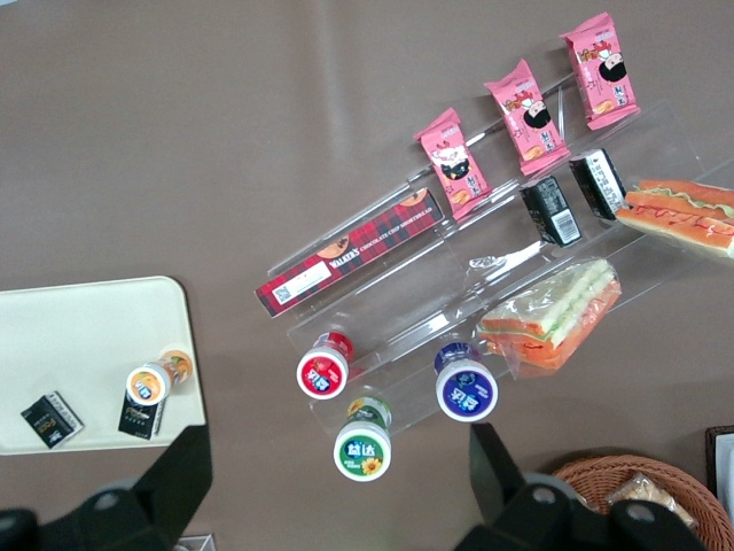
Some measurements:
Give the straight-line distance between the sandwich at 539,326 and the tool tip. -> I'd put it at 25.0 centimetres.
